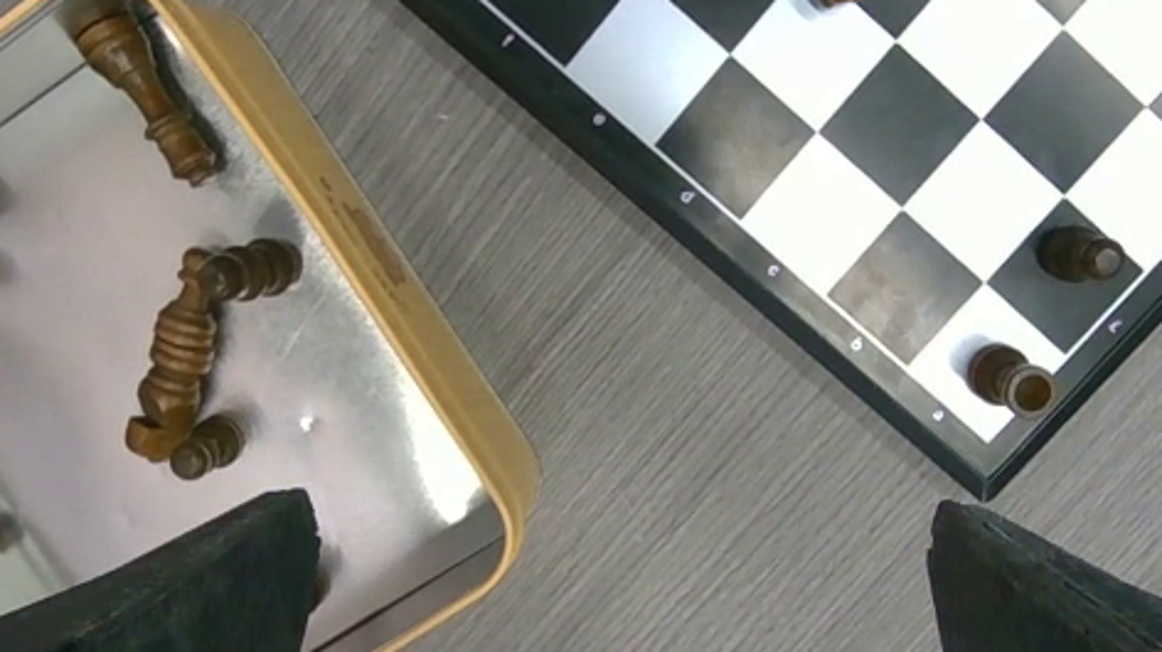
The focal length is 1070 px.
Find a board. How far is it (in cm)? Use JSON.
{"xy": [1111, 60], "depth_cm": 28.5}
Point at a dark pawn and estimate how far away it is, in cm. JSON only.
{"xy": [1077, 257], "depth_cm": 28.3}
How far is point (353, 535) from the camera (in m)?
0.331
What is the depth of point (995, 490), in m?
0.314
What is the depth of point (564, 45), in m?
0.288
